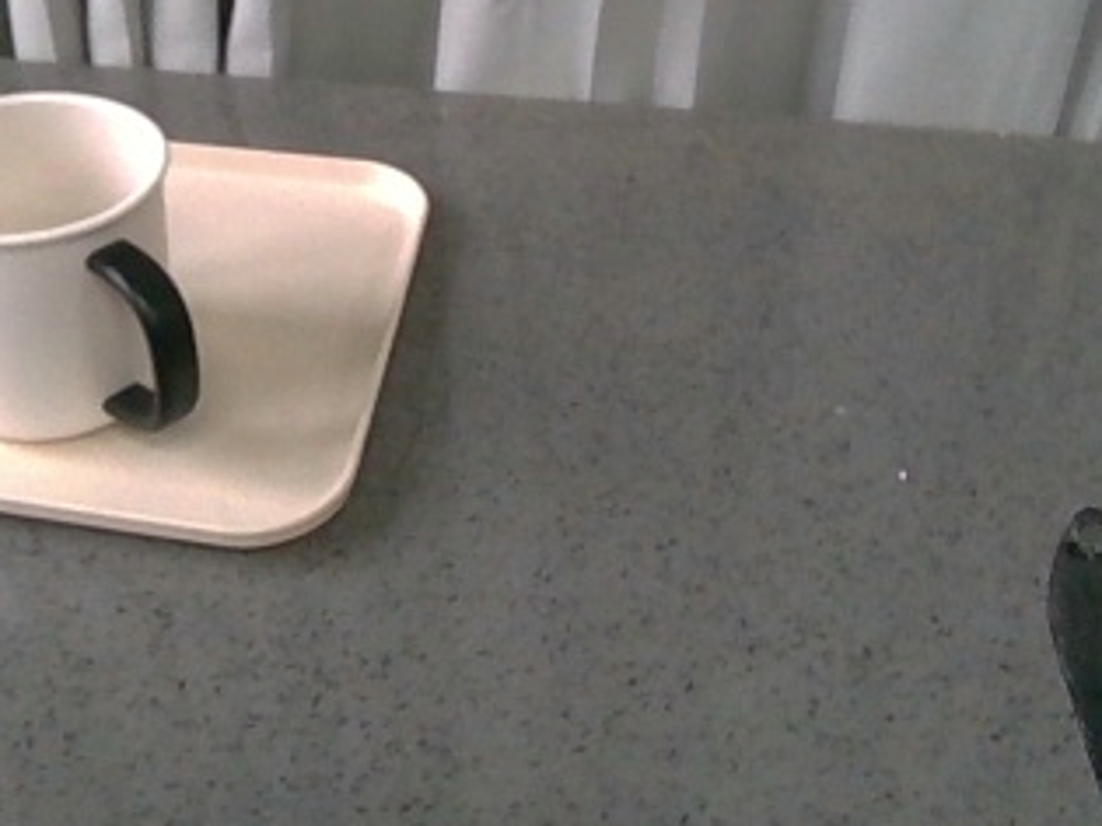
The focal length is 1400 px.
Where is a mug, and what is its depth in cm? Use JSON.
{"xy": [22, 201], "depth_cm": 49.3}
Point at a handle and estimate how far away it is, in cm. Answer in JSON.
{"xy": [155, 407], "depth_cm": 43.6}
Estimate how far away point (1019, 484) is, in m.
0.451
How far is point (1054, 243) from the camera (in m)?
0.574
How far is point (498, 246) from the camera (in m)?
0.572
